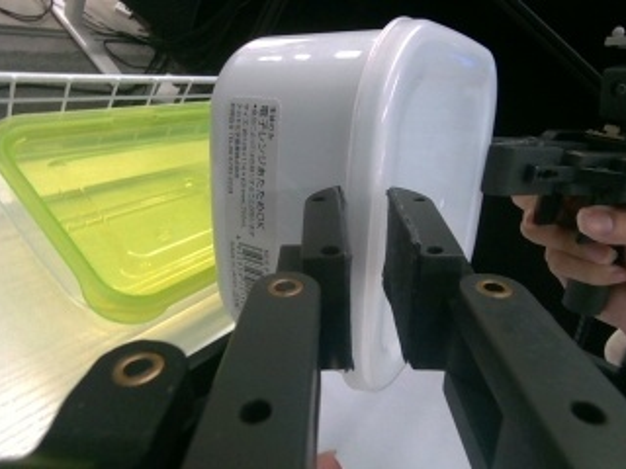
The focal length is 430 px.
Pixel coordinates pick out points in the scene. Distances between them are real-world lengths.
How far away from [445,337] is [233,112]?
114mm

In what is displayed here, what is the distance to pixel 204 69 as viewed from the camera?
1.698 m

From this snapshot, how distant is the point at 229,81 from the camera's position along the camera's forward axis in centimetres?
16.1

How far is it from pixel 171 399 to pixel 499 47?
47.07 inches

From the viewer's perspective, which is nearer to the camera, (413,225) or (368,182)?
(413,225)

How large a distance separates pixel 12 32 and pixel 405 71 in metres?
1.876

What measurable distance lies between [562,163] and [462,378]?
0.172 m

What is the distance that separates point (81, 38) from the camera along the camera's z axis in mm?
1642

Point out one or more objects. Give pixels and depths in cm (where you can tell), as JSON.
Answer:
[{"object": "green-lidded box", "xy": [106, 200]}, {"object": "printed label", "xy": [253, 200], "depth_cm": 16.4}]

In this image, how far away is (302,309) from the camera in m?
0.072

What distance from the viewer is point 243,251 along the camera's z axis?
0.555ft

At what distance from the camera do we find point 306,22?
52.28 inches

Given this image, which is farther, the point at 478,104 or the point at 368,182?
the point at 478,104

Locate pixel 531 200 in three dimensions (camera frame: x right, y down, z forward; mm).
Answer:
(137, -22, 258)

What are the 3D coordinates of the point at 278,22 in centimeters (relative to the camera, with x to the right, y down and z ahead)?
(-10.9, -68.8, 138.0)

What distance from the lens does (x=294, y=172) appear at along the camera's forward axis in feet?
0.494

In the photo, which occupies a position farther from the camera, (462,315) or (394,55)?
(394,55)

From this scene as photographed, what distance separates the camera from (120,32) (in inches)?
71.18
